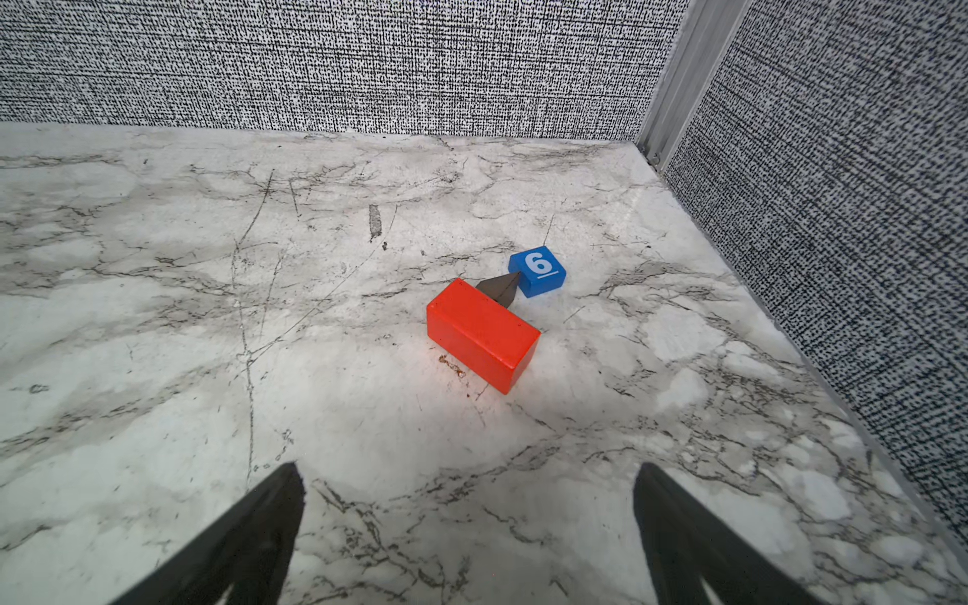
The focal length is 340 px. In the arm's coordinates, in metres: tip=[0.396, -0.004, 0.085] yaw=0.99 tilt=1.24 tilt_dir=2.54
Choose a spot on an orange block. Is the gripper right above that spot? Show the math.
Orange block: at (472, 326)
Where the gripper would land: (456, 540)
Gap right in the picture ≈ 0.006 m
Gap up in the picture ≈ 0.086 m
Picture right, in the arm's axes = (cos(yaw), sin(yaw)) = (cos(0.99), sin(0.99)) = (0.549, 0.836)
Picture up, in the arm's axes = (-sin(yaw), cos(yaw)) = (-0.836, 0.549)
Move = gap right · picture right + gap up · picture up = 0.006 · (0.549, 0.836) + 0.086 · (-0.836, 0.549) = (-0.069, 0.052) m
Target = tip + move = (0.396, -0.004) + (-0.069, 0.052) = (0.327, 0.048) m
Distance to move = √((-0.069)² + 0.052²) = 0.086 m
Lined up (within 0.02 m)? 0.086 ≥ 0.02, so no
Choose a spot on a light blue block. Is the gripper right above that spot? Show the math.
Light blue block: at (542, 271)
Where the gripper would land: (456, 540)
Gap right in the picture ≈ 0.056 m
Gap up in the picture ≈ 0.144 m
Picture right, in the arm's axes = (cos(yaw), sin(yaw)) = (cos(0.99), sin(0.99)) = (0.549, 0.836)
Picture up, in the arm's axes = (-sin(yaw), cos(yaw)) = (-0.836, 0.549)
Move = gap right · picture right + gap up · picture up = 0.056 · (0.549, 0.836) + 0.144 · (-0.836, 0.549) = (-0.090, 0.126) m
Target = tip + move = (0.396, -0.004) + (-0.090, 0.126) = (0.306, 0.122) m
Distance to move = √((-0.090)² + 0.126²) = 0.155 m
Lined up (within 0.02 m)? 0.155 ≥ 0.02, so no
